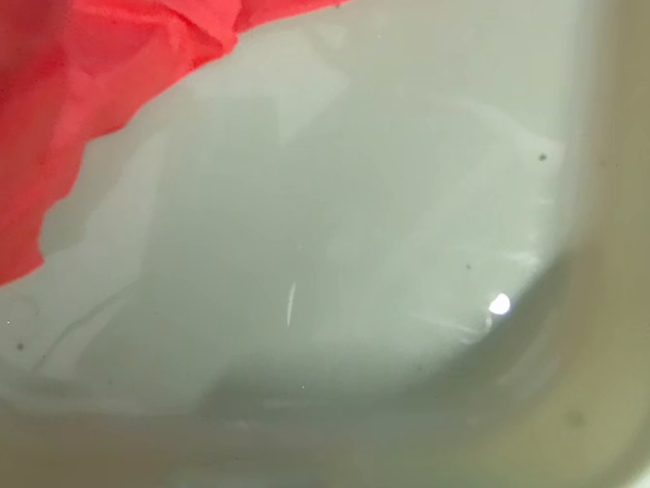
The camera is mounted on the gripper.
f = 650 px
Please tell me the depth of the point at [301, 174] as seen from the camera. 10.4 centimeters
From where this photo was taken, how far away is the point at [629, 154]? 10.6 centimeters
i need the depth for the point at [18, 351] 10.1 centimeters
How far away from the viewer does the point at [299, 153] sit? 10.4 centimeters
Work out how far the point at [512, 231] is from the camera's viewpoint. 11.0 centimeters
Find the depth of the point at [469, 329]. 11.1 centimeters
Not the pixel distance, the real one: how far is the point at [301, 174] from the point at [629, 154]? 5.1 centimeters
